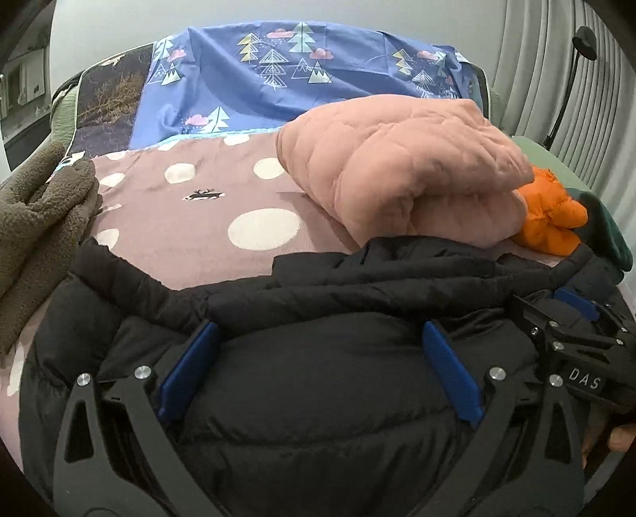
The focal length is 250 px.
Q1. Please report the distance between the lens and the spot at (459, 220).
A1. 180 millimetres

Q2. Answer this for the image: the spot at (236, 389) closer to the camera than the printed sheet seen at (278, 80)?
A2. yes

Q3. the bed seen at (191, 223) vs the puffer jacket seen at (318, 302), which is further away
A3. the bed

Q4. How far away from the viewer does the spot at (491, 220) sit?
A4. 193 millimetres

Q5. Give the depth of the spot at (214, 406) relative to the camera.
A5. 74 millimetres

